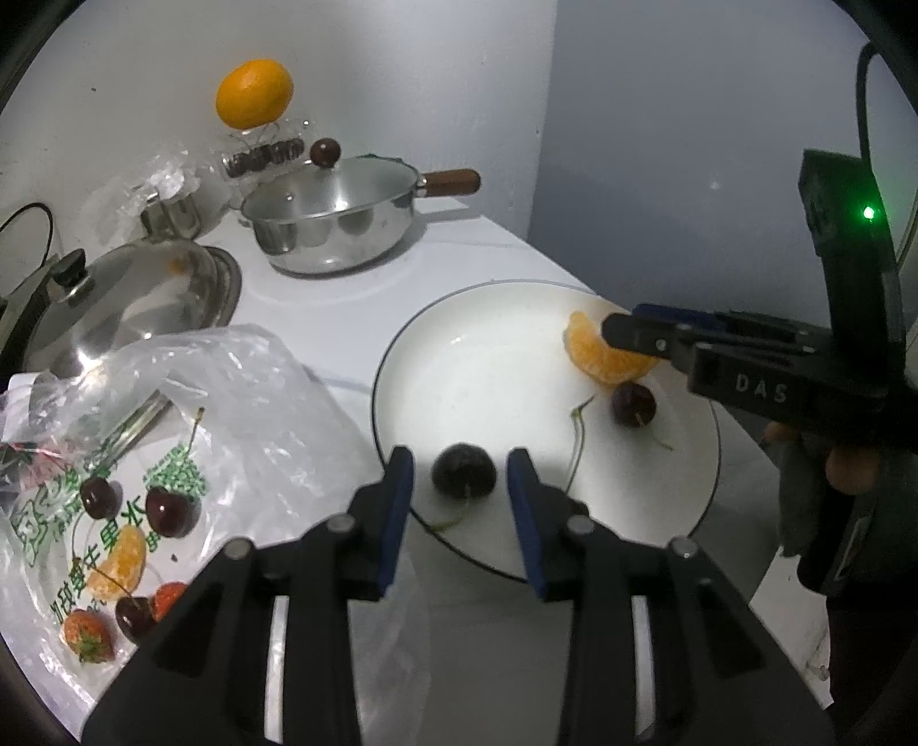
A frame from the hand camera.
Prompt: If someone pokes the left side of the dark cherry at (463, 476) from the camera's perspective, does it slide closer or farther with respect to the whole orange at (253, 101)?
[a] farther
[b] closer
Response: a

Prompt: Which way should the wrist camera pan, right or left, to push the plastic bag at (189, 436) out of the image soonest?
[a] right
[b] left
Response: a

